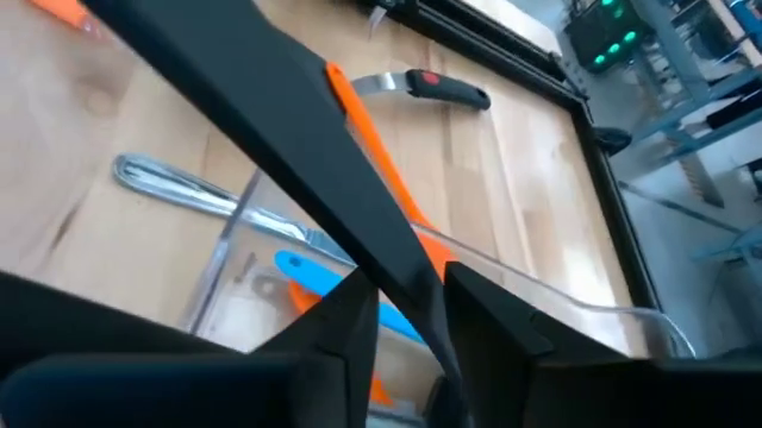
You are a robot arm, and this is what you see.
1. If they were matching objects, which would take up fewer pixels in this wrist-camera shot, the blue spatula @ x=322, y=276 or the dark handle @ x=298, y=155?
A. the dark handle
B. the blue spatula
B
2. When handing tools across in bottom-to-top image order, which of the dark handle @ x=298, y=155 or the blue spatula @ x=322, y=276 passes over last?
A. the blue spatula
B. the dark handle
B
